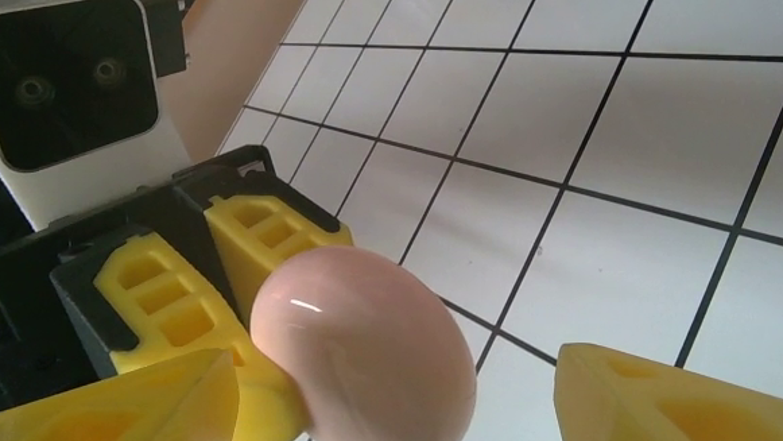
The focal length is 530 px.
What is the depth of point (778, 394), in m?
0.225
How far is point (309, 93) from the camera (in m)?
0.620
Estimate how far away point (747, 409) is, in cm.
6.7
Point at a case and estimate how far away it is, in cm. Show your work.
Position in the image: (364, 359)
Edge pixels: (303, 398), (448, 310)
Apparent size = sqrt((448 - 303)^2 + (398 - 310)^2) = 170 px
Real size ≈ 3.3 cm
Distance from the camera = focal length * real size / apparent size = 530 * 3.3 / 170 = 10.3 cm
